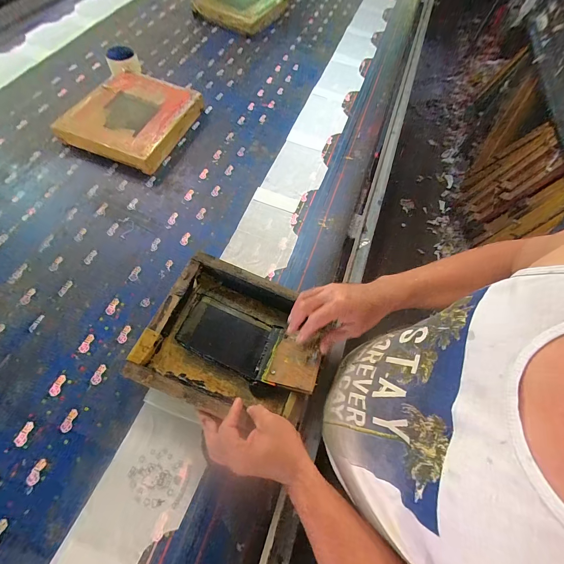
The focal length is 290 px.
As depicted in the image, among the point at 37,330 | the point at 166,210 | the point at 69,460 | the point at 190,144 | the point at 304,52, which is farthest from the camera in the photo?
the point at 304,52

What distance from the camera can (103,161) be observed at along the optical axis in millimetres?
722

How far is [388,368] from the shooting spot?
0.38m

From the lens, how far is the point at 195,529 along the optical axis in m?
0.43

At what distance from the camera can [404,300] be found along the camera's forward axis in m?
0.47

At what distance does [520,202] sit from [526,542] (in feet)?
5.68

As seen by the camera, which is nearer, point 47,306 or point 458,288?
point 458,288

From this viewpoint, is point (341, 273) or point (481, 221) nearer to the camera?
point (341, 273)

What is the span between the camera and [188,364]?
1.665 ft

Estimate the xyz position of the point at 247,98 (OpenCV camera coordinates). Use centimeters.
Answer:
(-10.7, -56.3, 89.1)

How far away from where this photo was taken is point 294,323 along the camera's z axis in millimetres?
463

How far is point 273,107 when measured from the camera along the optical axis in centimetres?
88.4

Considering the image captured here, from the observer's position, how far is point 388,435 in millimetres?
336

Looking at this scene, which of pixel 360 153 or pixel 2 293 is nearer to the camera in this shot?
pixel 2 293

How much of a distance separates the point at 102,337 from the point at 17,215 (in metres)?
0.36

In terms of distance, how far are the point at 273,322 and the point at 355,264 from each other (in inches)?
9.69

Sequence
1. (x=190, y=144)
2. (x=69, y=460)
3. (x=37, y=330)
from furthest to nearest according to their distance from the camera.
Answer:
(x=190, y=144) > (x=37, y=330) > (x=69, y=460)

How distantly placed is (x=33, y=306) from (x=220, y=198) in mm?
433

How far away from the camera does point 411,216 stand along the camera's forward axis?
2143 mm

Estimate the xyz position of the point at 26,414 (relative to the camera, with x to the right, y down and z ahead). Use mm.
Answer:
(-411, 212, 467)

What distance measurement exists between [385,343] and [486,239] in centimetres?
169.7

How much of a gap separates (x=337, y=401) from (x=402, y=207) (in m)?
2.06

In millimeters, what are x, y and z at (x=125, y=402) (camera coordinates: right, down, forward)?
(-261, 202, 486)
